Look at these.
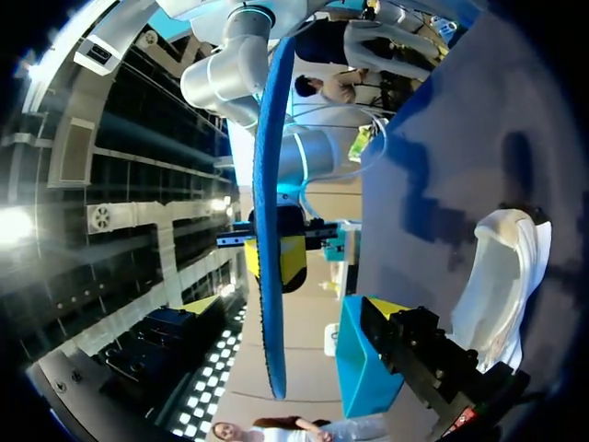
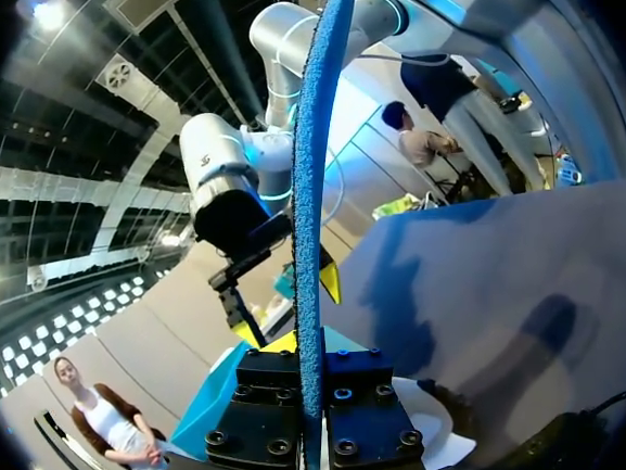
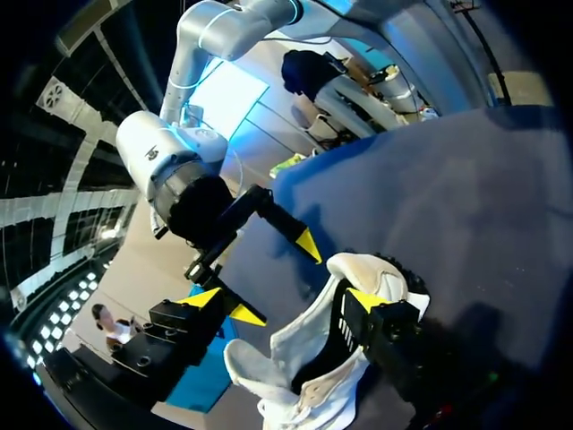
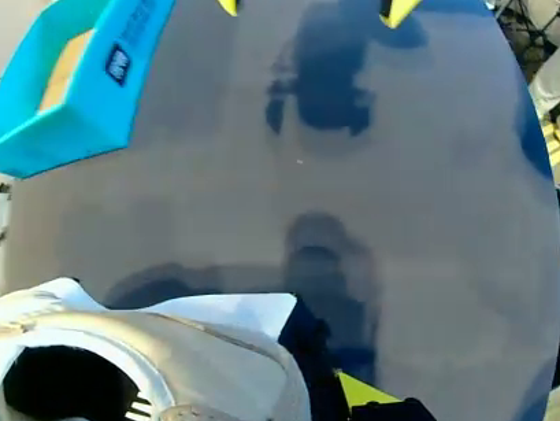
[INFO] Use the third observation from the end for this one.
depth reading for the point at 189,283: 8 ft
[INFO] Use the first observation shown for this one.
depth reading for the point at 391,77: 5 ft
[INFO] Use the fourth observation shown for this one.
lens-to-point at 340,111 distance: 1 ft
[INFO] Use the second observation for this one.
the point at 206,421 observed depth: 1 ft
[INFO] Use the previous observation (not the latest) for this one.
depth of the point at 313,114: 6 ft
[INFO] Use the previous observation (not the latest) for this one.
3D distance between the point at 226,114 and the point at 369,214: 6 ft
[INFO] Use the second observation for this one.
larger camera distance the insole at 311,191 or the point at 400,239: The point at 400,239
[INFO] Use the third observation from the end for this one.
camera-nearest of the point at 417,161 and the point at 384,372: The point at 384,372
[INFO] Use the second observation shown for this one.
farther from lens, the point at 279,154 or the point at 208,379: The point at 208,379
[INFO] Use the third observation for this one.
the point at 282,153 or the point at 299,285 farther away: The point at 282,153
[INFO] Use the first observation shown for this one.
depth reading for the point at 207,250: 22 ft
